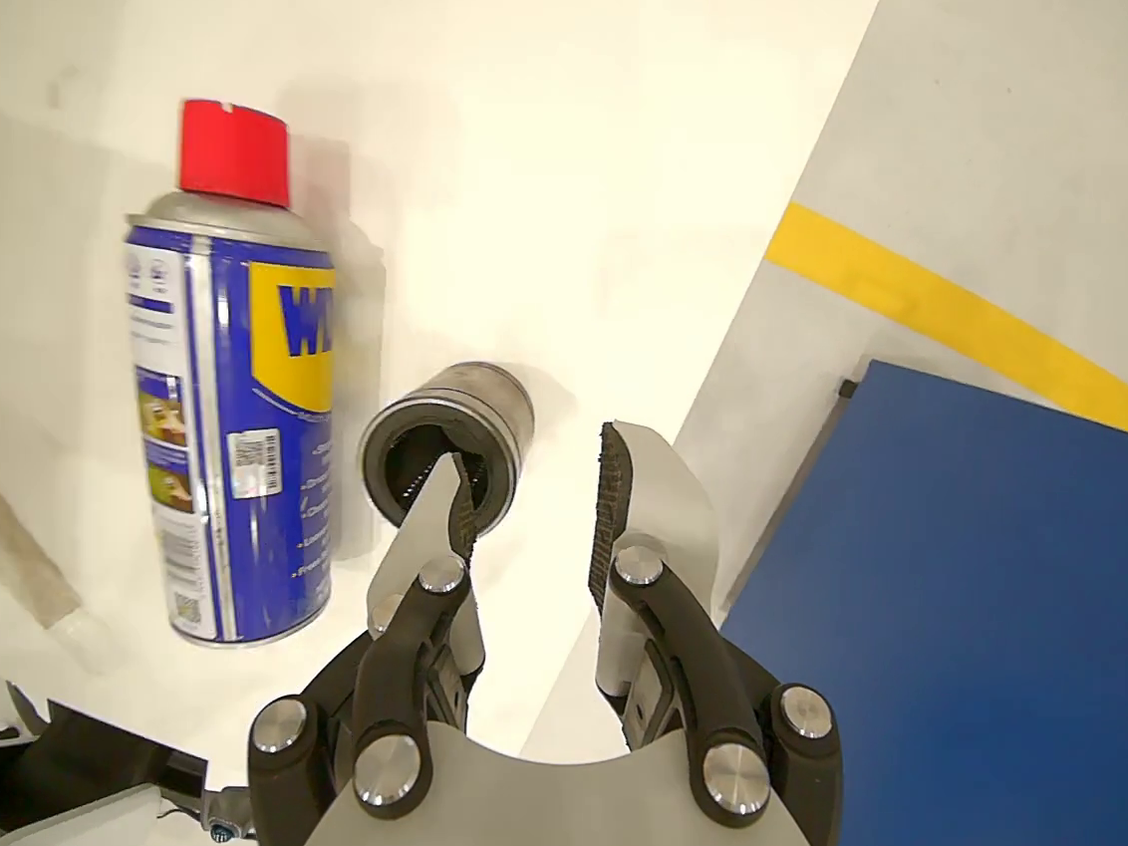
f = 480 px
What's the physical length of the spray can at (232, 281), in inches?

7.2 in

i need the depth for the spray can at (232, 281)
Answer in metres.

0.139 m

